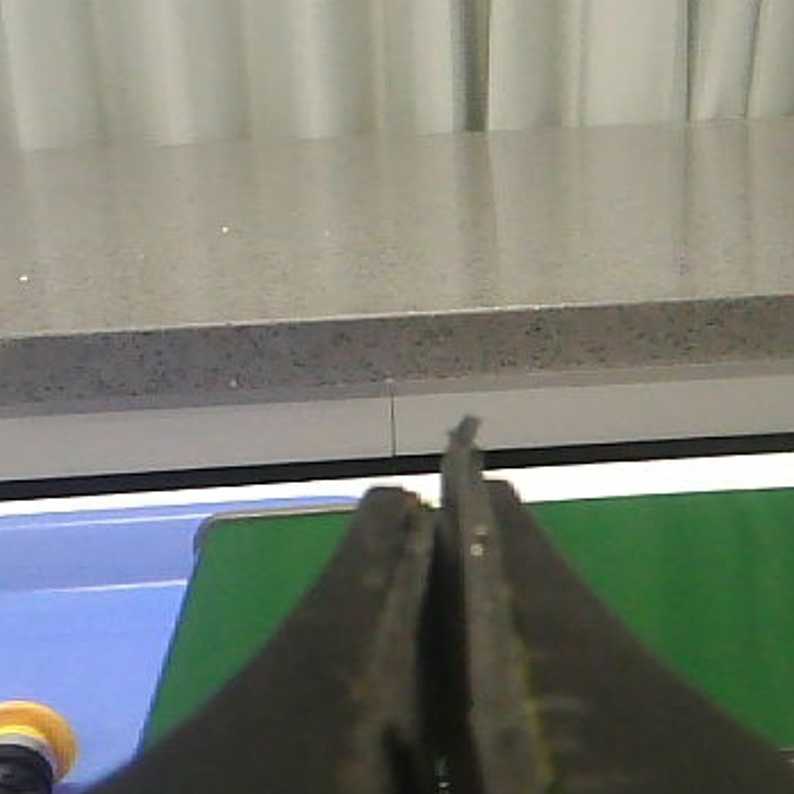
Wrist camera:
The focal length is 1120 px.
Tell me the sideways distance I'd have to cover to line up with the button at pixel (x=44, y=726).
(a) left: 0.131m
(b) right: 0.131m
a

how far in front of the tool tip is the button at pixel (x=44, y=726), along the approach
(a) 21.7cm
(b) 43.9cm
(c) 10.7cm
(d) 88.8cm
a

